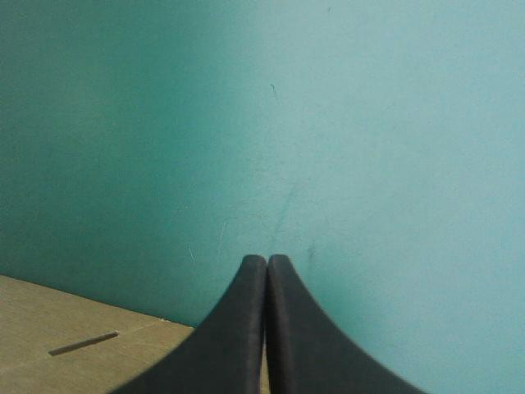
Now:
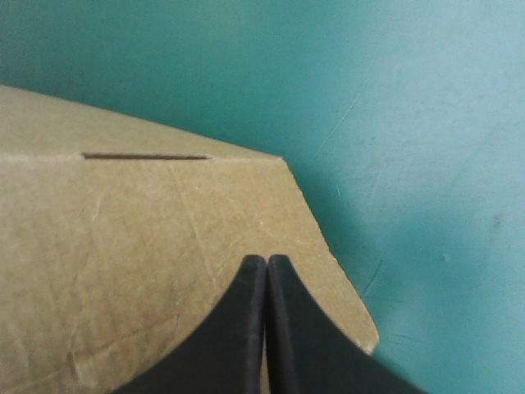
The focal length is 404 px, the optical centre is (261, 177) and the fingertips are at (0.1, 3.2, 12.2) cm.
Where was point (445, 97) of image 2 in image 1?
[259, 165]
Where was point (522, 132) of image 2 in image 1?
[315, 182]
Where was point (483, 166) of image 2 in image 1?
[294, 212]
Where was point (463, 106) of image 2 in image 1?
[272, 170]
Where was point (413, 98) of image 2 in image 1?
[237, 169]
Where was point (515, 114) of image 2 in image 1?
[307, 171]
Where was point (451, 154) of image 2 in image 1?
[270, 207]
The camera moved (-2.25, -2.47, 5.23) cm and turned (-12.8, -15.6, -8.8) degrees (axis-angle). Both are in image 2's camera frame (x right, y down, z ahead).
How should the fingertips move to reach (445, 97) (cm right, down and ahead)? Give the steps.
Match in image 1: (259, 165)
Lens distortion: small
With the camera's turn undone = (259, 165) rotated by (12.8, 15.6, 8.8) degrees = (383, 79)
Disparity in x = 383 - 445 = -62 px
Pixels from centre = 383 - 261 = 122 px
Depth = (focal length · move right - pixels from centre · move ahead) / disparity = (404 · (-2.25) - 122 · 5.23) / (-62) = (-909 - 638.06) / (-62) = -1547.06 / (-62) = 25.0 cm
Right of the camera = (x - centre x) · depth / focal length = (445 - 261) · 25.0 / 404 = 11.4 cm
Down from the camera = (y - centre y) · depth / focal length = (97 - 177) · 25.0 / 404 = -5.0 cm
From the fingertips = (right, down, depth) - fingertips = (11.4, -5.0, 25.0) - (0.1, 3.2, 12.2) = (11.3, -8.2, 12.8) cm
Would closing now pinch that exact spot? no
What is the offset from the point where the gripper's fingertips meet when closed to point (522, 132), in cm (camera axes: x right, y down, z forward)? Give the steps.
Match in image 1: (315, 182)
Lens distortion: small
With the camera's turn undone = (315, 182) rotated by (12.8, 15.6, 8.8) degrees = (443, 105)
Disparity in x = 443 - 522 = -79 px
Pixels from centre = 443 - 261 = 182 px
Depth = (focal length · move right - pixels from centre · move ahead) / disparity = (404 · (-2.25) - 182 · 5.23) / (-79) = (-909 - 951.86) / (-79) = -1860.86 / (-79) = 23.6 cm
Right of the camera ≈ 15.1 cm
Down from the camera ≈ -2.6 cm
From the fingertips = (right, down, depth) - fingertips = (15.1, -2.6, 23.6) - (0.1, 3.2, 12.2) = (15.0, -5.8, 11.4) cm
Would closing now pinch that exact spot? no
